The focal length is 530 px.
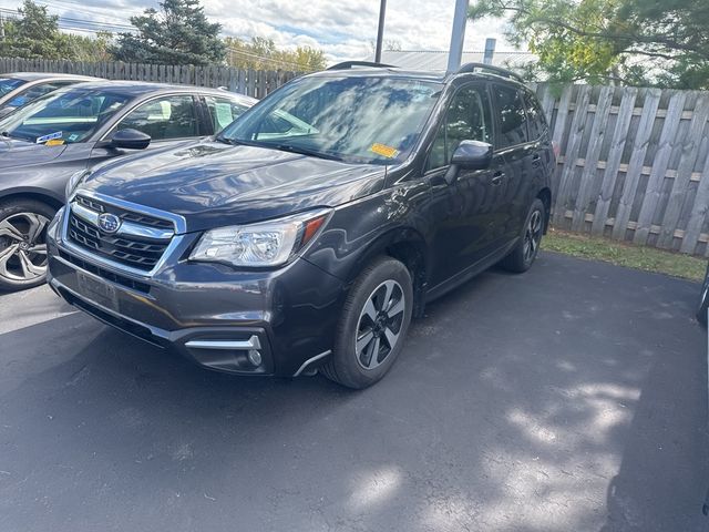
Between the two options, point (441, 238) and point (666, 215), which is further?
point (666, 215)

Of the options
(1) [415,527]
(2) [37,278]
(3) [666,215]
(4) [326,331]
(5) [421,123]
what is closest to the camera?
(1) [415,527]

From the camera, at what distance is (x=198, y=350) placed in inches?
99.7

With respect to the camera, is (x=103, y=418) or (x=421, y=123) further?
(x=421, y=123)

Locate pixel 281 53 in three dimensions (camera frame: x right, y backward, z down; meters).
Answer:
(-7.02, -51.28, -20.54)

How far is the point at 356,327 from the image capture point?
2.90m

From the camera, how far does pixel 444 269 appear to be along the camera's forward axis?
148 inches

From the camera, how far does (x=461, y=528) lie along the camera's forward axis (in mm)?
2279

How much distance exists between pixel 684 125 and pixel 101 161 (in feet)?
21.5

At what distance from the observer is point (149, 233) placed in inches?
102

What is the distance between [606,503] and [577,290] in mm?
3130

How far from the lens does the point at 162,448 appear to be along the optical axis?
2.64 metres

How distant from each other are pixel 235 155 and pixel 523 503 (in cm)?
253

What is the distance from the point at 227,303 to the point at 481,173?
2.33m

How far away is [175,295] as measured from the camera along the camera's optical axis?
8.09 feet

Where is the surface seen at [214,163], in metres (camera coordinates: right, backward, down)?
(-0.84, -3.16, -0.61)

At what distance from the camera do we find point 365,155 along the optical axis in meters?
3.28

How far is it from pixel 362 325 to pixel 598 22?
20.3 feet

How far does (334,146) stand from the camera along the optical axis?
343cm

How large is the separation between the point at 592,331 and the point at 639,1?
4479 mm

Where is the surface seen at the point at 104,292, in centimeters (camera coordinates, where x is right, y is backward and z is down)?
(-128, -272, 13)

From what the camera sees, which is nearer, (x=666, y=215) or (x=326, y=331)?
(x=326, y=331)

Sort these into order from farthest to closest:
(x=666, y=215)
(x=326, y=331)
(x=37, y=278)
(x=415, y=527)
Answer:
(x=666, y=215)
(x=37, y=278)
(x=326, y=331)
(x=415, y=527)
